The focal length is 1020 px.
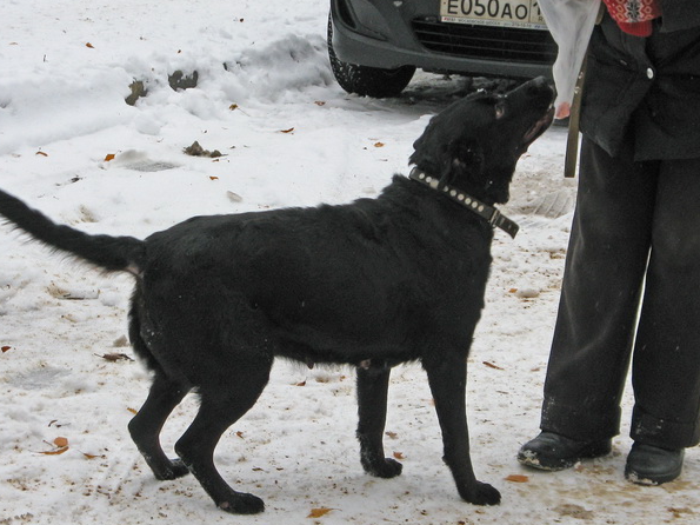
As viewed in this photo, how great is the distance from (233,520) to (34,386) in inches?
50.6

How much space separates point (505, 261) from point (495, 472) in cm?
210

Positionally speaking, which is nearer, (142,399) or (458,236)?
(458,236)

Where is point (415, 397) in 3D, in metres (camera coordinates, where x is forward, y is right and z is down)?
(4.19, 0.27, 0.55)

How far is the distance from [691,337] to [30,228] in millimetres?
2155

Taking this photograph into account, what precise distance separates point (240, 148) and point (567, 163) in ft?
11.9

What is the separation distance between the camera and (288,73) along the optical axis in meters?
8.42

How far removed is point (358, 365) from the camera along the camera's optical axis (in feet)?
11.0

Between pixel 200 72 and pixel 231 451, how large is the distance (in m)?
4.83

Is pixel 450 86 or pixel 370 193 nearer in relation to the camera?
pixel 370 193

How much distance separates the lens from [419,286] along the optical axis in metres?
3.27

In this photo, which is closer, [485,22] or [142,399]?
[142,399]

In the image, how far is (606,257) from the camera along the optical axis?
347 cm

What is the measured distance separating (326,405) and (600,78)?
5.37 ft

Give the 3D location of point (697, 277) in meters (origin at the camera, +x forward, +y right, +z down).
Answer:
(3.31, 1.13, 0.05)

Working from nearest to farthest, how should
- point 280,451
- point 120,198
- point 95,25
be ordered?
point 280,451 → point 120,198 → point 95,25

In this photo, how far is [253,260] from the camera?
3085 mm

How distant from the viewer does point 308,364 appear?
3.31m

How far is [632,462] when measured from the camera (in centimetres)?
348

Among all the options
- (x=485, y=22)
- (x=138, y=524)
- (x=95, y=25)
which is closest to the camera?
(x=138, y=524)

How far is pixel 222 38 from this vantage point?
337 inches

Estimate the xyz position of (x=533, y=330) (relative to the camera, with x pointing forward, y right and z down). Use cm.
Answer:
(476, 86, 32)

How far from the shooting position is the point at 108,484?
3315 millimetres
